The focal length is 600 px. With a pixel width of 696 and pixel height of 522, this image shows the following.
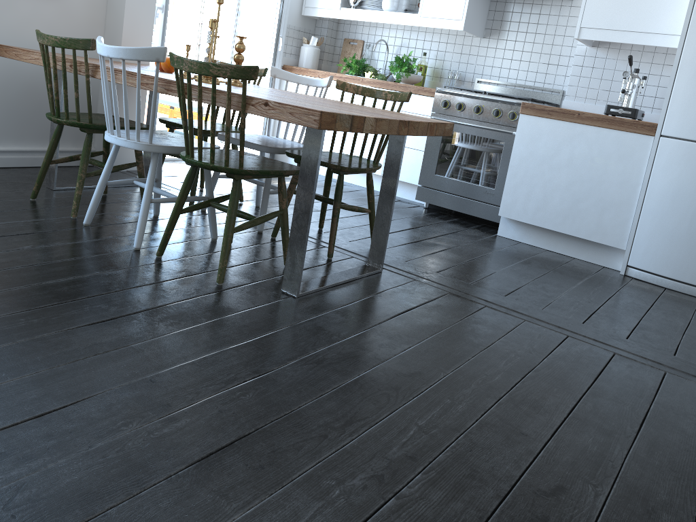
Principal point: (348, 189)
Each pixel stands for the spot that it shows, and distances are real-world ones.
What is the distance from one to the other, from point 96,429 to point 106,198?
83.9 inches

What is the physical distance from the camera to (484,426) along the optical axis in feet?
5.18

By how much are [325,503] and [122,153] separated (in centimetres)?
323

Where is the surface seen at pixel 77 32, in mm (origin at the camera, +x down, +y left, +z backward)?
(-979, 1682, -3725)

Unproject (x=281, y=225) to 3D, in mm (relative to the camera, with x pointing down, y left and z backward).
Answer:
(154, 281, -2542)

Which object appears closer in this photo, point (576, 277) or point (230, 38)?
point (576, 277)

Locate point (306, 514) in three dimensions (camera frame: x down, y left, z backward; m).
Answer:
(0.63, 0.08, -1.15)

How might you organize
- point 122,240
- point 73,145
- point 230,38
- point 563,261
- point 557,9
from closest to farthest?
1. point 122,240
2. point 563,261
3. point 73,145
4. point 557,9
5. point 230,38

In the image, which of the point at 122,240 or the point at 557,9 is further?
the point at 557,9

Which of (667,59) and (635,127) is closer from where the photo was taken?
(635,127)

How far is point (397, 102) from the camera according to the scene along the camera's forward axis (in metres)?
4.64

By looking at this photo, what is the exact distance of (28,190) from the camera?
3132 millimetres

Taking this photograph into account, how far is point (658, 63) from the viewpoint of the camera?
3911 millimetres

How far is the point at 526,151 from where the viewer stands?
3742 millimetres

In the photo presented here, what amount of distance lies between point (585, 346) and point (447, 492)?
119 cm

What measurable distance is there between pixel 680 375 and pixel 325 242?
1648 millimetres

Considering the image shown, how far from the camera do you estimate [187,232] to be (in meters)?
2.86

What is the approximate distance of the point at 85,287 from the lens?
2036 mm

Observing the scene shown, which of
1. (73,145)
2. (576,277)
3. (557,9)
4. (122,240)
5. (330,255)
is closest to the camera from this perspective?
(122,240)

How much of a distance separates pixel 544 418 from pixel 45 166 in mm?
2521

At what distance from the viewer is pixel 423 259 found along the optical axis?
307cm

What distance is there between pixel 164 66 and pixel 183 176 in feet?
3.56

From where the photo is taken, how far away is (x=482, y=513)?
124cm
